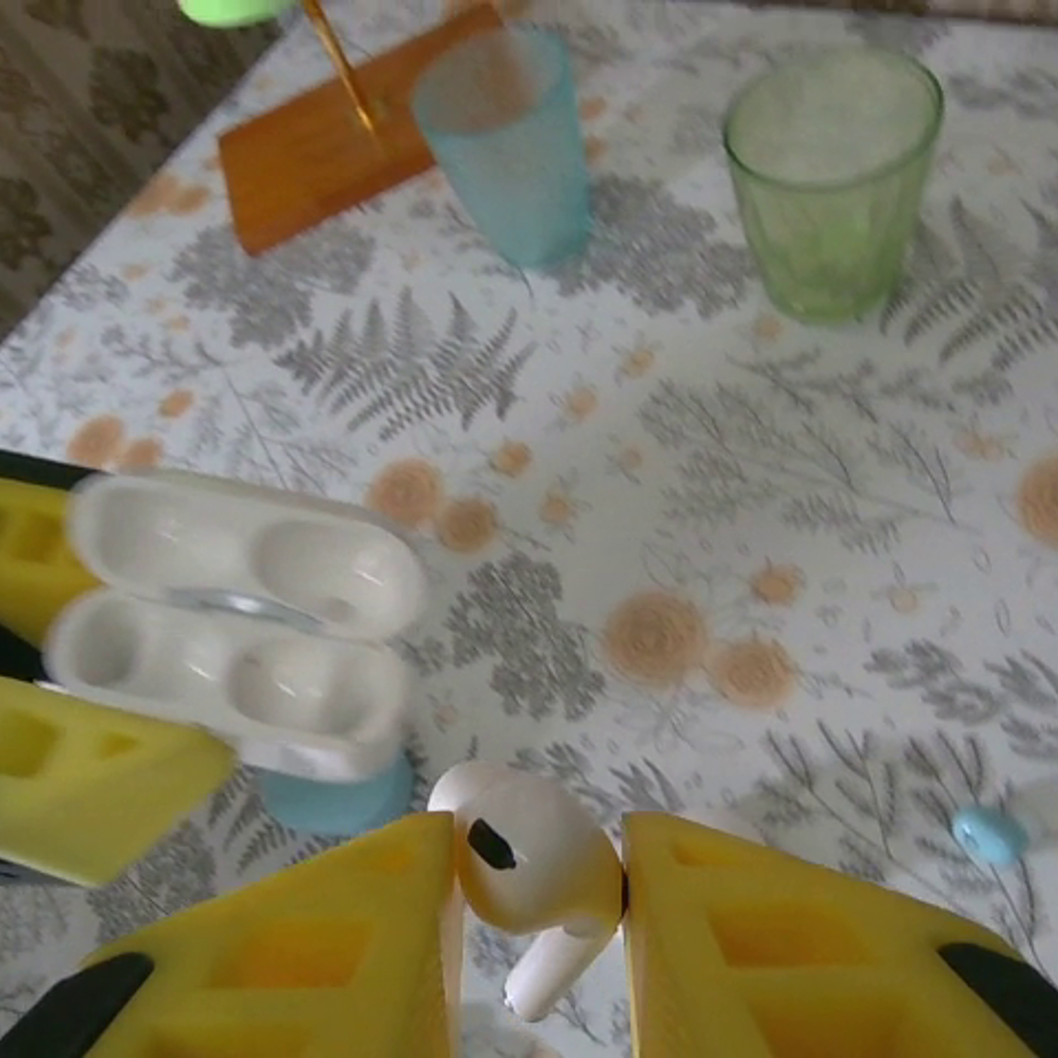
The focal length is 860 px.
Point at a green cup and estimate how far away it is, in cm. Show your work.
Position in the image: (829, 133)
Endpoints: (727, 155), (917, 204)
Size in pixels = √((917 − 727)² + (204 − 155)²) = 196 px
Actual size ≈ 7.9 cm
Distance = focal length × actual size / size in pixels = 860 × 7.9 / 196 = 34.7 cm
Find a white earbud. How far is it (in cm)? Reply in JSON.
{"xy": [536, 865], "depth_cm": 8.2}
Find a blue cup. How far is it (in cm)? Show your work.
Position in the image: (492, 104)
Endpoints: (437, 162), (580, 138)
Size in pixels = √((580 − 437)² + (162 − 138)²) = 145 px
Actual size ≈ 7.0 cm
Distance = focal length × actual size / size in pixels = 860 × 7.0 / 145 = 41.5 cm
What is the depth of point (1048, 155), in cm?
41.3
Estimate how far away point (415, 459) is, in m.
0.435
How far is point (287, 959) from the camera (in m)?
0.072
